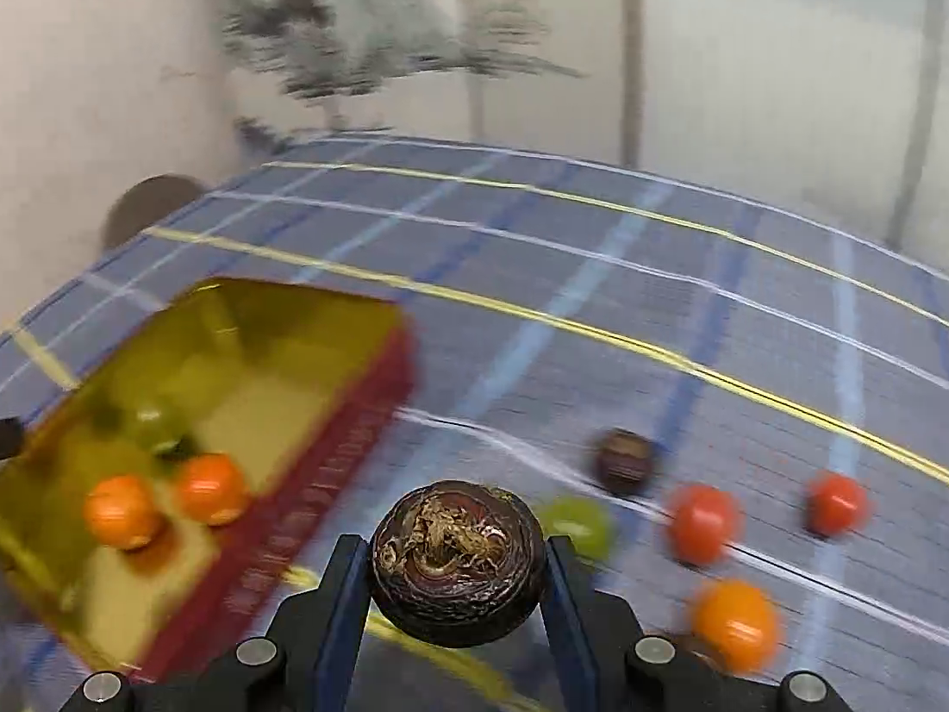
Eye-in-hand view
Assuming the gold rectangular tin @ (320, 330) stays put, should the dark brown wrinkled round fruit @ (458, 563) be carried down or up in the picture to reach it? Up
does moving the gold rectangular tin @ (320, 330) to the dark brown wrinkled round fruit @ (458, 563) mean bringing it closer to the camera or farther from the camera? Closer
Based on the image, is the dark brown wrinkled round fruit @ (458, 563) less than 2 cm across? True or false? False
